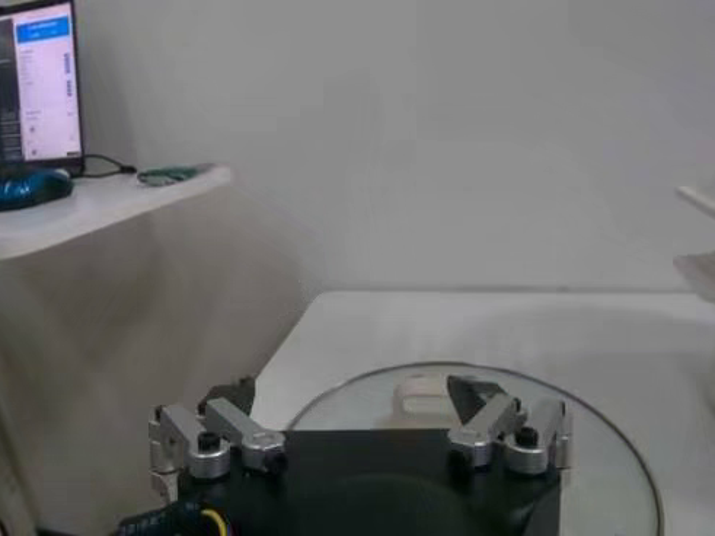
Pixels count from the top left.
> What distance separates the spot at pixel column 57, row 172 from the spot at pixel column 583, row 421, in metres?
0.559
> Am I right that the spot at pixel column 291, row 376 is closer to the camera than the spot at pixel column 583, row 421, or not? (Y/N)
N
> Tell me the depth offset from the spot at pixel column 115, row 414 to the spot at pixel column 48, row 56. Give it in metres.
-0.289
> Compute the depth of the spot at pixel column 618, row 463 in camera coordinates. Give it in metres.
0.373
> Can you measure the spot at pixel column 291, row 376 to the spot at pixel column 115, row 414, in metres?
0.648
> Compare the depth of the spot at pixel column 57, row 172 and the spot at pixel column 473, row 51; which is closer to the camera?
spot at pixel column 57, row 172
